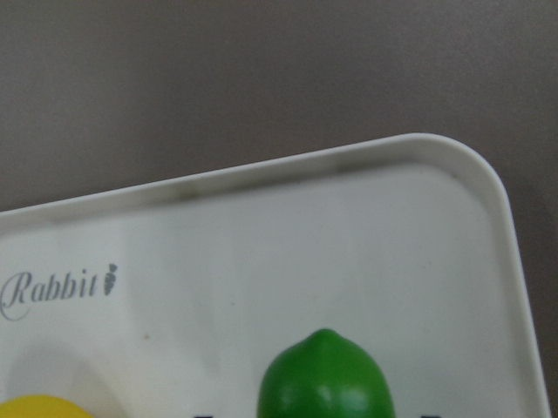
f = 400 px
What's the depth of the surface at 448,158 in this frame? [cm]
16.7 cm
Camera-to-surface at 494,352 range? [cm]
16.0 cm
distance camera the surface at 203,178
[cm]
20.0 cm
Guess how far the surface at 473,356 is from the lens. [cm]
16.3 cm
